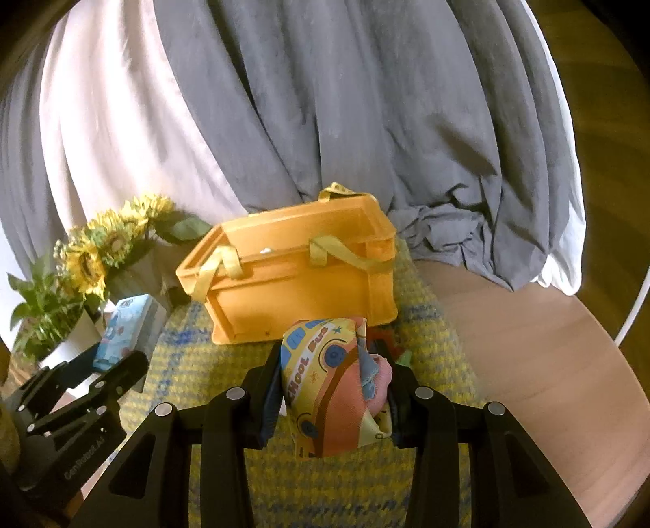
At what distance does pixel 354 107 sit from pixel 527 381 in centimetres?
47.0

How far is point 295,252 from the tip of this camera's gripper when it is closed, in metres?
0.170

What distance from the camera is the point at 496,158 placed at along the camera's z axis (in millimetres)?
307

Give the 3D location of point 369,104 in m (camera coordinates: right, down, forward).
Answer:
(0.066, -0.286, 0.334)

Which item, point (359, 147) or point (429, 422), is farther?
point (359, 147)

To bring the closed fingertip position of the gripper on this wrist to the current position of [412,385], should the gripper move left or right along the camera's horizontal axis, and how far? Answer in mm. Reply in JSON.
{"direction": "right", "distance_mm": 29}

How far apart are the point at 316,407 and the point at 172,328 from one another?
1.457 feet

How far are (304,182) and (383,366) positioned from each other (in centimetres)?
41.6

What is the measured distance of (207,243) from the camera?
0.377 m

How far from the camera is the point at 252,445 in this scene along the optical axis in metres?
0.063

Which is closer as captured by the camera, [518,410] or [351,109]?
[518,410]

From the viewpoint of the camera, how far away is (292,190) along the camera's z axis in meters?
0.440

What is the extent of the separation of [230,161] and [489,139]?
45.1 centimetres

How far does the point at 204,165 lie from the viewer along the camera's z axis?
0.452 meters

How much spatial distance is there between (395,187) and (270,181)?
0.253 meters

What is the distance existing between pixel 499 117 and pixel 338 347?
1.357 feet

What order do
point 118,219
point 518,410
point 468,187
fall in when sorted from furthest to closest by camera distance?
point 468,187 → point 118,219 → point 518,410

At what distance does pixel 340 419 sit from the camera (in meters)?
0.076

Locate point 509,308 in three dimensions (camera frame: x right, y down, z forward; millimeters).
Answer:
(297, 48, 332)

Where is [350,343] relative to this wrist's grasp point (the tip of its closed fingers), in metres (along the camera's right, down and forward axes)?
(0.007, -0.014, -0.042)

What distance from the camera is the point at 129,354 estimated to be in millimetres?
117

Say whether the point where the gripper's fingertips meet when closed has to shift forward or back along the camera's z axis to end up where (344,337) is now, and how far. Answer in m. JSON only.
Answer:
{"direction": "back", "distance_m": 0.040}

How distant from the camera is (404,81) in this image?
30.5 centimetres

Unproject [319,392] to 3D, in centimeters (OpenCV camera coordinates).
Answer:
(-0.3, 4.0, 8.1)

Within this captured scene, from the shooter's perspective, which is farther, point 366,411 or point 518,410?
point 518,410

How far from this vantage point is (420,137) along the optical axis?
0.366 meters

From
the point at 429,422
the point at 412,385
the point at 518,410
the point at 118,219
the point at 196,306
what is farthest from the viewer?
the point at 196,306
